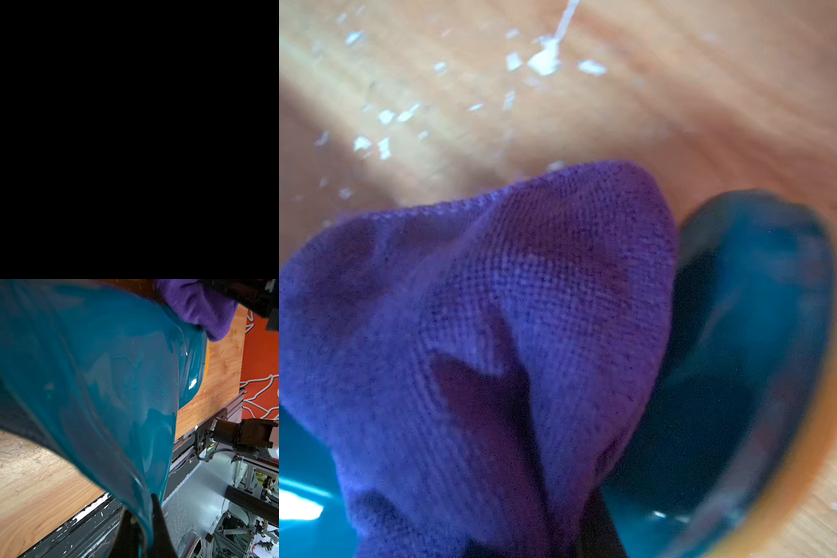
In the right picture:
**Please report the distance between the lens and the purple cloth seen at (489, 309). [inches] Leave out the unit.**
2.7

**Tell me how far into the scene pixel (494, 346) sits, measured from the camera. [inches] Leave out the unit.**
2.7

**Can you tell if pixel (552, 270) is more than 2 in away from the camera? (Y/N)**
Y.

